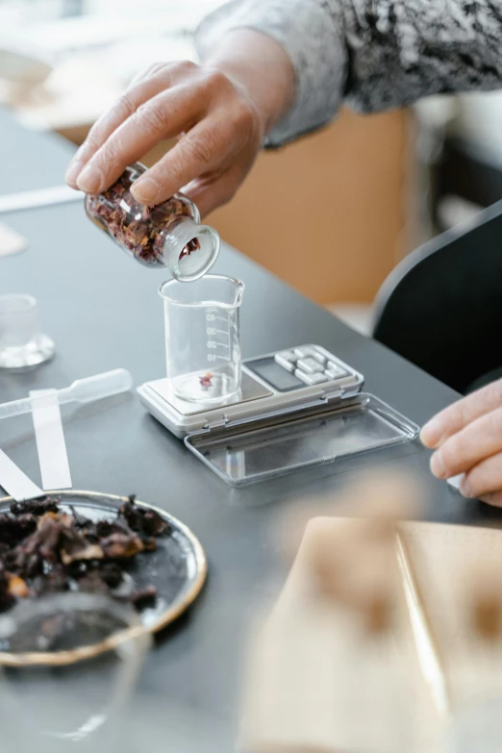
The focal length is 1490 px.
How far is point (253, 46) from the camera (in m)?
0.879
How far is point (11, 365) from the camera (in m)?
0.813
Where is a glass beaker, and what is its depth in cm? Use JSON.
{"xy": [203, 337], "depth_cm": 75.5}
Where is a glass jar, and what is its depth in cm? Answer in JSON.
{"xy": [156, 228], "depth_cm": 74.4}
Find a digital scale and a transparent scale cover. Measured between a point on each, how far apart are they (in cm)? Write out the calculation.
Digital scale: pixel (282, 417), depth ≈ 75.5 cm
Transparent scale cover: pixel (300, 439), depth ≈ 73.6 cm
Offset across the image ≈ 1.4 cm
Depth offset = 75.5 - 73.6 = 1.9 cm
Straight-line distance = √(offset across the image² + depth offset²) = √(1.4² + 1.9²) = 2.4 cm
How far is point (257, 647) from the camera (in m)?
0.596
